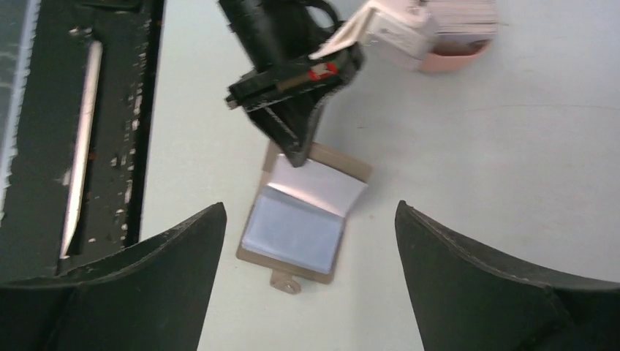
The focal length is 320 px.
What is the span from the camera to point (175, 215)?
0.332 m

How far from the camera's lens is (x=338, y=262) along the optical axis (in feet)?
1.114

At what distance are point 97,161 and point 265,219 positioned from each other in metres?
0.188

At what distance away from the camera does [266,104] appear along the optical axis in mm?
245

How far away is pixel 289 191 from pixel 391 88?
0.579 feet

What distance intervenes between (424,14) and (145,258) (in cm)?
17.9

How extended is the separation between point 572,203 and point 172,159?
46.9 centimetres

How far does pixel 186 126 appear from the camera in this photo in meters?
0.347

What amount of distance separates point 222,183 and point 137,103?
0.130 m

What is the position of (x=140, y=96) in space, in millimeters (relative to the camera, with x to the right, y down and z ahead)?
(-191, -88, 347)

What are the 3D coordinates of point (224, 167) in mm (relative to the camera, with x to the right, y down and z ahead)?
(-96, -8, 344)

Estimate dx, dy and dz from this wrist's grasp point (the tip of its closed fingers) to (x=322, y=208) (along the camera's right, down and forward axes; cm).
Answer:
(1.2, 1.8, 18.5)

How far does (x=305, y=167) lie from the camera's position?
30.7 centimetres

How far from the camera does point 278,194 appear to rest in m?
0.335

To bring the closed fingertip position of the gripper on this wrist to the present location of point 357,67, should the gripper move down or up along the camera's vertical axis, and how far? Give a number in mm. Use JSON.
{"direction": "up", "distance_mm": 92}

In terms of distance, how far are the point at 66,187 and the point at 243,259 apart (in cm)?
19.6

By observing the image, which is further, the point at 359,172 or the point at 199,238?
the point at 359,172

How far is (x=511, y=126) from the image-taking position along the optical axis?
15.13 inches

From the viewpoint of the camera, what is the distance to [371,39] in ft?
0.624

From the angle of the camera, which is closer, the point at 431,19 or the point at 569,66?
the point at 431,19

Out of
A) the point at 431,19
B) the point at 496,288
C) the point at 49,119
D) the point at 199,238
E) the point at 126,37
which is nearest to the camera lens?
the point at 496,288

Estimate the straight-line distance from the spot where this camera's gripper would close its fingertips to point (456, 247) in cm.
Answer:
7.2

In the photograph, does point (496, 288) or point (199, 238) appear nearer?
point (496, 288)

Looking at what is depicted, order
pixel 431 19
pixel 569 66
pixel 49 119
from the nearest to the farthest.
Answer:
pixel 431 19
pixel 49 119
pixel 569 66

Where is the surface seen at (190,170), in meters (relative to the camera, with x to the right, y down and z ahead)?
(-0.132, -0.006, 0.340)

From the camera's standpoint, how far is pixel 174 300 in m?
0.094

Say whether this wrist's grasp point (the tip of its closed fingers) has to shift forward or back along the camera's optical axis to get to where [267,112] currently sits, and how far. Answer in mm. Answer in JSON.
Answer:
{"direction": "forward", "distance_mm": 114}
